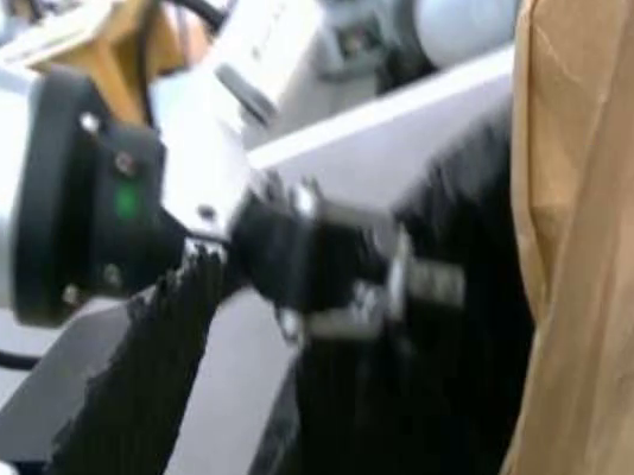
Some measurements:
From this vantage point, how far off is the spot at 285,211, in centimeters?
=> 22.6 centimeters.
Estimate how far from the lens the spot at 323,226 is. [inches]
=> 8.8 inches.
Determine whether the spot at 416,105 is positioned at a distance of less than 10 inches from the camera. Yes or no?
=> No.
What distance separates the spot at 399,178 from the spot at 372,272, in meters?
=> 0.289 meters.
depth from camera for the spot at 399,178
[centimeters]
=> 51.9 centimeters.
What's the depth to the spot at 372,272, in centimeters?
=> 23.9 centimeters.
